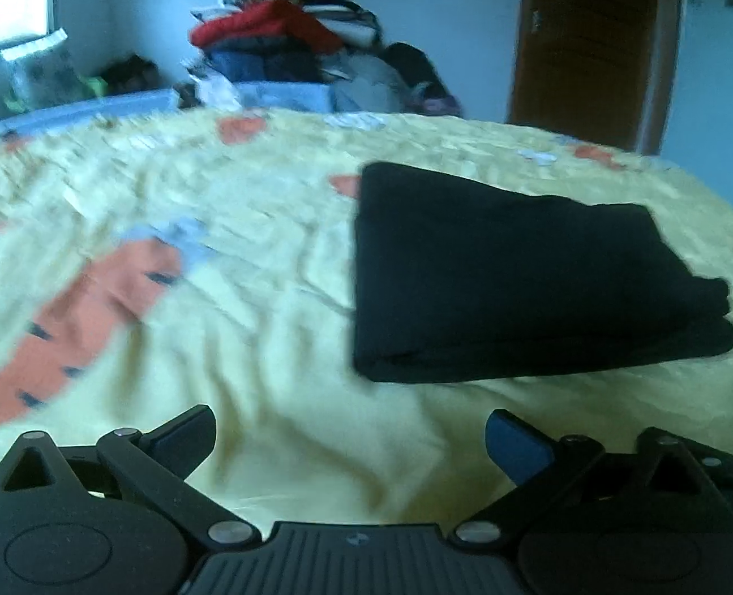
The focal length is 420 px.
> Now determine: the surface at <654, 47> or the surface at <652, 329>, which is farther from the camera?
surface at <654, 47>
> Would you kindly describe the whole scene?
The view is of a room with pale blue walls, where a yellow cover with orange carrot-like patterns is spread out and a folded black cloth item rests on it. Behind it are a heap of clothes and fabric, including something red on top, and a dark brown door. The two dark fingers of a gripper are open along the bottom edge.
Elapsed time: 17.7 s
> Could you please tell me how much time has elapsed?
The elapsed time is 17.7 seconds.
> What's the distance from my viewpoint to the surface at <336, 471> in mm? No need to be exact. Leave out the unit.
152
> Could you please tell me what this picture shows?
A folded black cloth item lies on a yellow patterned bedspread in front of a gripper, with a pile of clothes and fabric in the background.
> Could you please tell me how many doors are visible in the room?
There is one door visible.
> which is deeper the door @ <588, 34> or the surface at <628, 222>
door @ <588, 34>
